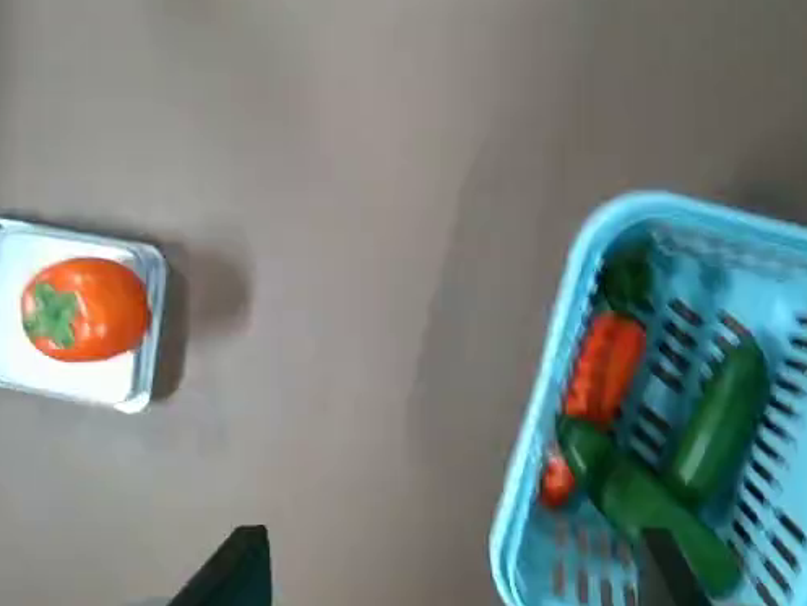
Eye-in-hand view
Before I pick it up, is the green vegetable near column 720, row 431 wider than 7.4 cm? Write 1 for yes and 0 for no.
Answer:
0
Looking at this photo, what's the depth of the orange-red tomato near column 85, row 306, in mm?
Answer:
Depth: 464 mm.
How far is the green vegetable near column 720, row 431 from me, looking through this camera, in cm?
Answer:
The depth is 47.2 cm.
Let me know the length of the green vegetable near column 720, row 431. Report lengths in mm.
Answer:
Best guess, 130 mm.
